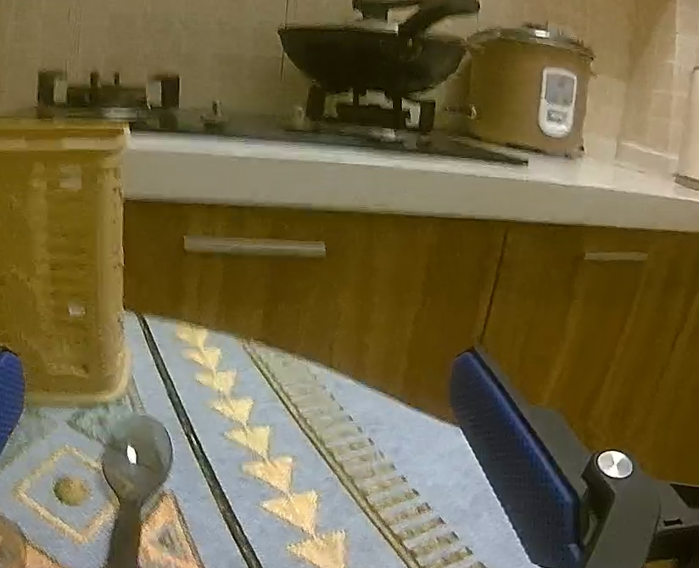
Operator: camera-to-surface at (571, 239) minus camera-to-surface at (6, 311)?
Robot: 0.429 meters
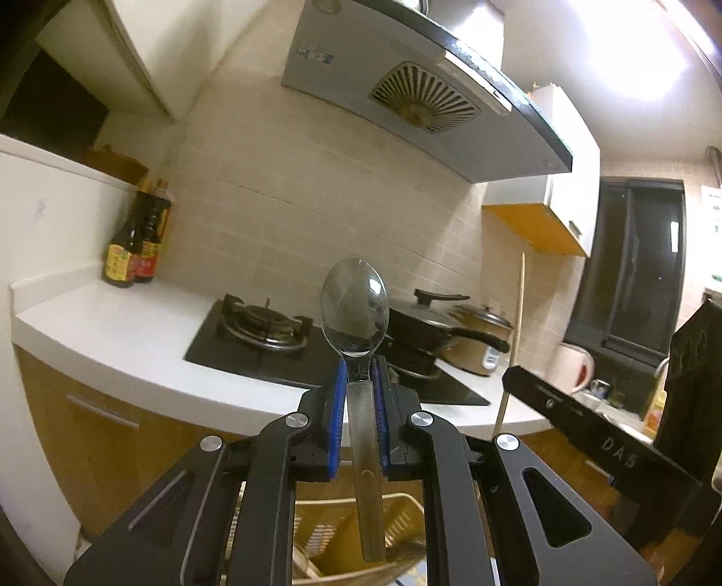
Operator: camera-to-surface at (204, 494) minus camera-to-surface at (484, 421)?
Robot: -0.509 meters
